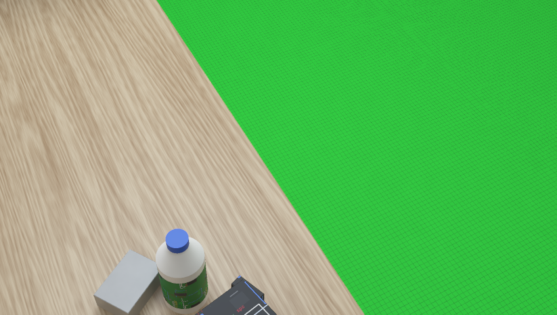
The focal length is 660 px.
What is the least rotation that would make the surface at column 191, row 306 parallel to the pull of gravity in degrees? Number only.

0

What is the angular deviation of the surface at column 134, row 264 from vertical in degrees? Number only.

90

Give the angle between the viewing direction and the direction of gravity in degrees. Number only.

40

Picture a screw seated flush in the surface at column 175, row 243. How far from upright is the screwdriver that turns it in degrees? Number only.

1

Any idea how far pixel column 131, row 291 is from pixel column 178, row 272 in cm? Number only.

11

